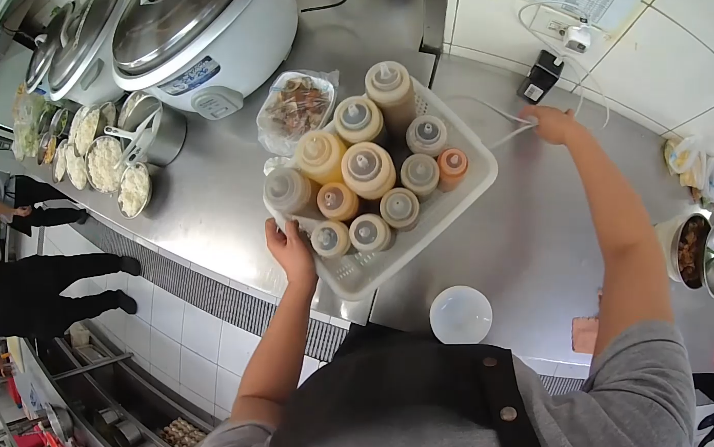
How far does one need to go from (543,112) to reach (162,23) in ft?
2.44

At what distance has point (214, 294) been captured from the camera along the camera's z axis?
1671 millimetres

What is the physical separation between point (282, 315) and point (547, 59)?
63.6 centimetres

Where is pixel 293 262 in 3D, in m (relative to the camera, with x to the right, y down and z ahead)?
(-0.103, 0.063, 0.500)

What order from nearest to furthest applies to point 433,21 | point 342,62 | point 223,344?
point 433,21
point 342,62
point 223,344

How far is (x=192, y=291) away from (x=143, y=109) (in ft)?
4.38

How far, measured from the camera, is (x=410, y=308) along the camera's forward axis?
60.5cm

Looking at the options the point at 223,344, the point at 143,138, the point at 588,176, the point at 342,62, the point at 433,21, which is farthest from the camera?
the point at 223,344

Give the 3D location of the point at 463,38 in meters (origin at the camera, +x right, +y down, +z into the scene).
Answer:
(0.211, -0.383, 0.544)

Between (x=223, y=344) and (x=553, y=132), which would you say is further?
(x=223, y=344)

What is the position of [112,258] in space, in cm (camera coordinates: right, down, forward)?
(-188.2, 26.5, 186.4)

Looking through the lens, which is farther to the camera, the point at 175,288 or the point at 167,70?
the point at 175,288

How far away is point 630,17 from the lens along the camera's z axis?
272mm

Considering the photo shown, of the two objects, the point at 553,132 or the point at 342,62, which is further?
the point at 342,62

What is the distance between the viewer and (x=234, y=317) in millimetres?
1659

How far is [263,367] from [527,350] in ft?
1.56

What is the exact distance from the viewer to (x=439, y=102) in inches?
19.49

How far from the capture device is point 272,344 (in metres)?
0.44

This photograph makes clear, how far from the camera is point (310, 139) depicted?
0.41 metres

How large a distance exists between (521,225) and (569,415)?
2.171 ft

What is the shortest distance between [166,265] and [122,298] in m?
0.59

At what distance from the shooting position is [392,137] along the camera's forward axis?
487mm

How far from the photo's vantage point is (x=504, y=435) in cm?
18.2
